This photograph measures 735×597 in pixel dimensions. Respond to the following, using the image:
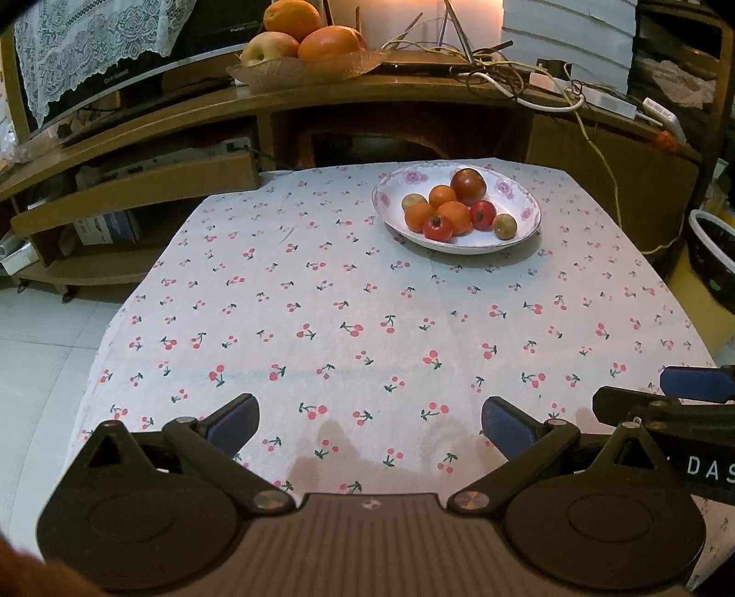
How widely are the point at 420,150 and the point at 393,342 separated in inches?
15.22

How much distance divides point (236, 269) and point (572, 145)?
1.697 feet

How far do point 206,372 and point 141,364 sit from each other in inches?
2.57

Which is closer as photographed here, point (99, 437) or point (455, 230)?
point (99, 437)

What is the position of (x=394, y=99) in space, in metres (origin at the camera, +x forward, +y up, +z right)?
(0.402, 0.302, 0.034)

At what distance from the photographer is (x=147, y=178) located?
41.4 centimetres

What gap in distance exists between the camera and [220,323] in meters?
0.265

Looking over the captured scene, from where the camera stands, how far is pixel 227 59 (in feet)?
1.815

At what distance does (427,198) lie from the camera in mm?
377

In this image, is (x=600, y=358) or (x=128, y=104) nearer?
(x=600, y=358)

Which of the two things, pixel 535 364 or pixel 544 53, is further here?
pixel 544 53

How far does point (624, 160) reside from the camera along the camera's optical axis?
422 millimetres

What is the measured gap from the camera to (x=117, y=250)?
0.595 m

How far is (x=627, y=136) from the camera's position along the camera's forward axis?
1.324ft

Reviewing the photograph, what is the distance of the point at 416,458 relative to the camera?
0.623ft

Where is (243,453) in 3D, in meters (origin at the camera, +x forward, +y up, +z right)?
(0.191, -0.084, -0.078)

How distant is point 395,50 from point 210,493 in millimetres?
722

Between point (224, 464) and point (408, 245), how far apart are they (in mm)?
289

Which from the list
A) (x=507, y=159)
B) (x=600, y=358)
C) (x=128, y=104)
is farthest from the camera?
(x=128, y=104)

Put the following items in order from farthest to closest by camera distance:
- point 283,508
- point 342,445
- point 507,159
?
point 507,159, point 342,445, point 283,508

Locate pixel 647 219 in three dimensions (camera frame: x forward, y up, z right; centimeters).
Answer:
(48.6, 19.4, 54.5)

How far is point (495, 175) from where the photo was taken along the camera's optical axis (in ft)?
1.202

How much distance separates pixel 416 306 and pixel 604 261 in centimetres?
22.4
